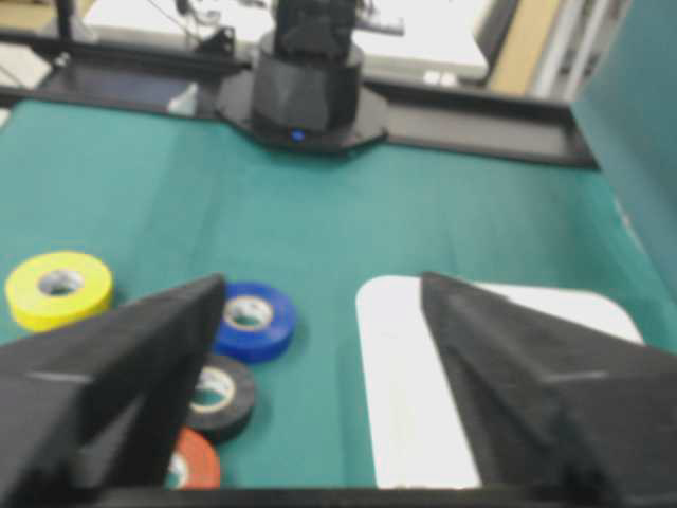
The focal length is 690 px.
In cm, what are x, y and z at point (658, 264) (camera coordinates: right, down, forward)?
(30.5, 0.0, 64.9)

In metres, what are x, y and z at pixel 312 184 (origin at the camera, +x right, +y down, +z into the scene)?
(-0.025, -0.083, 0.719)

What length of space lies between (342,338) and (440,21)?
0.953m

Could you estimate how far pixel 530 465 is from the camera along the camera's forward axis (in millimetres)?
117

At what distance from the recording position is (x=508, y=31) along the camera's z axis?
2.535m

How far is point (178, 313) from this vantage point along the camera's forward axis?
5.02 inches

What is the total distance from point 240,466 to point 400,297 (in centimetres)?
18.2

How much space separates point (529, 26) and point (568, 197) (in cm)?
199.1

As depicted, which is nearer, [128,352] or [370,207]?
[128,352]

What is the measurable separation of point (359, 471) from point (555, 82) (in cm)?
266.3

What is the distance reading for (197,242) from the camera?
61.0 centimetres

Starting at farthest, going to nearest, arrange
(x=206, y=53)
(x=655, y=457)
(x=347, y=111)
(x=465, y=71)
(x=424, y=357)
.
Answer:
(x=465, y=71) > (x=206, y=53) > (x=347, y=111) > (x=424, y=357) > (x=655, y=457)

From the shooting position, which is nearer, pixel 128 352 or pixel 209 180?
pixel 128 352

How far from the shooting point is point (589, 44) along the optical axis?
255.3 centimetres

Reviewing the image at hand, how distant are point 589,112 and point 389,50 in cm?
42.2

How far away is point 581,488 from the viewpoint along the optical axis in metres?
0.086

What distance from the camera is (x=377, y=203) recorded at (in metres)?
0.711

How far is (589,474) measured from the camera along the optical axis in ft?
0.267

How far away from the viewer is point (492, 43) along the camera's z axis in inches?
100.38

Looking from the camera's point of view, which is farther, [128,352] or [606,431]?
[128,352]

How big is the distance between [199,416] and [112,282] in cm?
16.6

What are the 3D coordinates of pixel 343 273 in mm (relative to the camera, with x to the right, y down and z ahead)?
(6, 9, 609)

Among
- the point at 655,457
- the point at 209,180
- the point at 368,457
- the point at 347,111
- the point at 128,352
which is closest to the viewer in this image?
the point at 655,457
